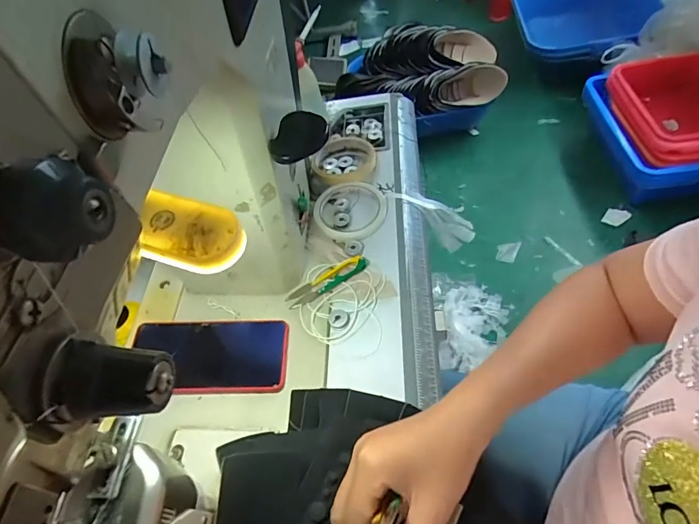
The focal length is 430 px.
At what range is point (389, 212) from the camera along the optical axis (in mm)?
562

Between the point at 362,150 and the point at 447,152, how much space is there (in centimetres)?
107.1

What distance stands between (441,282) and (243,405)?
3.263 feet

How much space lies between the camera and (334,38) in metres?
2.111

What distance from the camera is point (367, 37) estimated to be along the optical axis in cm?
227.3

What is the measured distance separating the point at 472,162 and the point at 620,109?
0.487 m

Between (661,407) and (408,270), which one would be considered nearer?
(661,407)

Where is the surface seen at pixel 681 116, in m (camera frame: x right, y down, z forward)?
(1.104, -0.484, 1.418)

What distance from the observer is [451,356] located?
1.157 metres

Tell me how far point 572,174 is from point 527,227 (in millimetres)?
237

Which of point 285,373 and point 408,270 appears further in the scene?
point 408,270

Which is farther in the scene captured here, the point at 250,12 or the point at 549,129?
the point at 549,129

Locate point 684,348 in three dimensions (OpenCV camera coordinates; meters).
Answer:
(0.184, 0.048, 0.234)

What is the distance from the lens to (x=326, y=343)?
46.4 cm

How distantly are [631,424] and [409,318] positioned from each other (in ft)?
0.817

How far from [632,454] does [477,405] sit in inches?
3.73

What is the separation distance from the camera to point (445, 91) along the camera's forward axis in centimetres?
152.4

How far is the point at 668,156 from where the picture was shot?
3.773ft

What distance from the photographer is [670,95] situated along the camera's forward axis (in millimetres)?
1358

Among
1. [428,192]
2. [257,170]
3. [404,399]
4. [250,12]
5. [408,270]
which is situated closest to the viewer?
[250,12]

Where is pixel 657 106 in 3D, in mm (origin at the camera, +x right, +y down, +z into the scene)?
(995, -503, 1378)

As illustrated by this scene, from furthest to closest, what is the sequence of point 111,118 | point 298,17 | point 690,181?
1. point 298,17
2. point 690,181
3. point 111,118

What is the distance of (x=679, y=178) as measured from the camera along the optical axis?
1159mm
